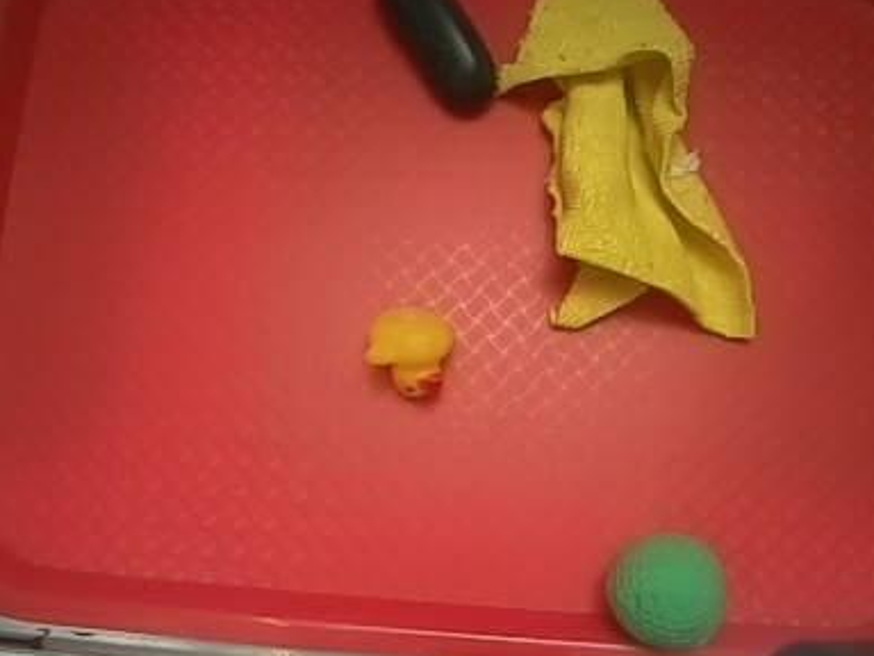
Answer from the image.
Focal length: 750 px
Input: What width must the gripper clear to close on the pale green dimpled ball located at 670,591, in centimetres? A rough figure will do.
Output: About 4 centimetres
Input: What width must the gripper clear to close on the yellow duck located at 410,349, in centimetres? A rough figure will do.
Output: About 3 centimetres
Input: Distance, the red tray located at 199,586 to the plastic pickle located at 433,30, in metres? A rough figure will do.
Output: About 0.24 metres
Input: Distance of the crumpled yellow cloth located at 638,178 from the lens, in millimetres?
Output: About 288 millimetres
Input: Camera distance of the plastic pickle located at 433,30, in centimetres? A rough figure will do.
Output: About 29 centimetres
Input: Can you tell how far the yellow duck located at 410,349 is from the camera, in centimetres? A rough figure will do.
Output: About 28 centimetres
